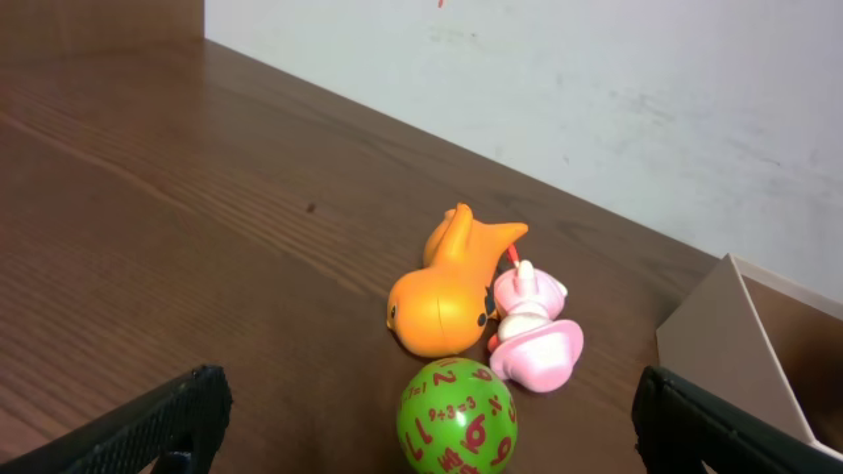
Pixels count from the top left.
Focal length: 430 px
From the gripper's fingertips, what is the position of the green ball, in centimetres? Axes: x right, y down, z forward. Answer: (1.7, 6.0, 11.6)
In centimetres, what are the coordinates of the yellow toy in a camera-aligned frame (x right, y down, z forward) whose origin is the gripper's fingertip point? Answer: (0.9, 1.6, 17.9)
